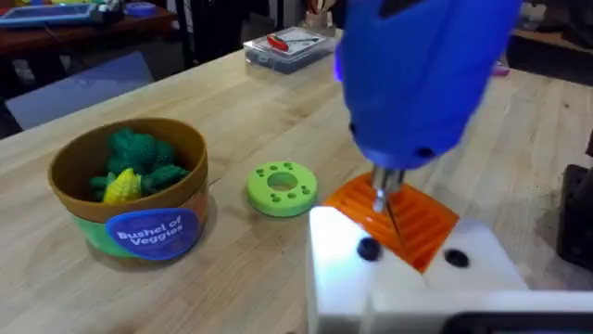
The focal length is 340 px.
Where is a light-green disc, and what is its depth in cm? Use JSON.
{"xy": [281, 181], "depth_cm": 43.7}
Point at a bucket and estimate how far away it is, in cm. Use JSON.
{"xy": [146, 227], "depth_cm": 28.8}
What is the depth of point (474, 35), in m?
0.079
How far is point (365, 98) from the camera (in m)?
0.100
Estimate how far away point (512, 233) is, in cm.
39.0
